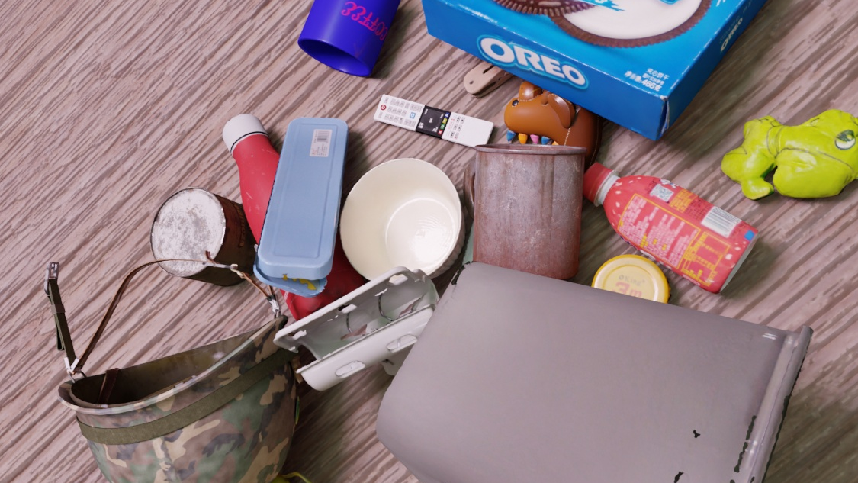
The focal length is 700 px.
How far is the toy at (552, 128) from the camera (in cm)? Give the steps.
Edges: (505, 107), (600, 138)
Physical span across the line of sight ≈ 9.0 cm
Apparent span = √((600 - 505)² + (138 - 107)²) = 100 px
Depth = focal length · physical span / apparent span = 700 · 9.0 / 100 = 63.0 cm
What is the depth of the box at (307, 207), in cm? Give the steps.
Edges: (323, 117), (288, 292)
Physical span across the line of sight ≈ 16.3 cm
Apparent span = √((323 - 288)² + (292 - 117)²) = 178 px
Depth = focal length · physical span / apparent span = 700 · 16.3 / 178 = 64.1 cm
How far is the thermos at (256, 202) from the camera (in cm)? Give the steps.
Edges: (227, 121), (330, 304)
Physical span across the line of sight ≈ 20.6 cm
Apparent span = √((330 - 227)² + (304 - 121)²) = 210 px
Depth = focal length · physical span / apparent span = 700 · 20.6 / 210 = 68.7 cm
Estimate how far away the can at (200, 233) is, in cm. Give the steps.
Edges: (150, 240), (254, 240)
Physical span across the line of sight ≈ 10.7 cm
Apparent span = 254 - 150 = 104 px
Depth = focal length · physical span / apparent span = 700 · 10.7 / 104 = 72.0 cm
